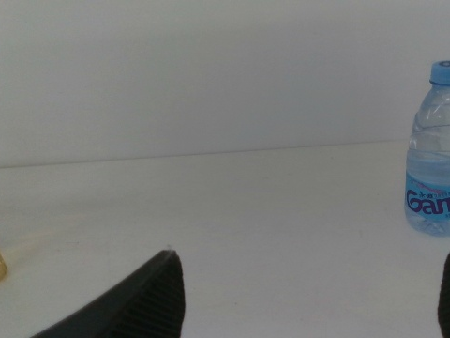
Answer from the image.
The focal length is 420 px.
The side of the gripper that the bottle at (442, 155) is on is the right.
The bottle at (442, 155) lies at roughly 37.7 centimeters from the camera.
